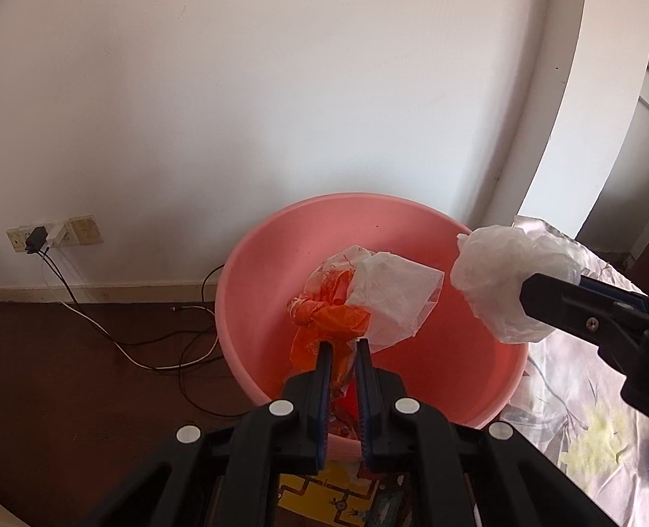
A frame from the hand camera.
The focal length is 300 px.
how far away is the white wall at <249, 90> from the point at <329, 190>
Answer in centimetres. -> 27.0 centimetres
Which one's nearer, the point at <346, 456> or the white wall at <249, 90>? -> The point at <346, 456>
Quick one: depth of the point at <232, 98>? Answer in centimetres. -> 46.8 centimetres
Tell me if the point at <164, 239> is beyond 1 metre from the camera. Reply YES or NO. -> NO
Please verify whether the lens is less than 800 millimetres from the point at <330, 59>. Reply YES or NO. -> YES
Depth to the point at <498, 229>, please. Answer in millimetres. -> 131 millimetres
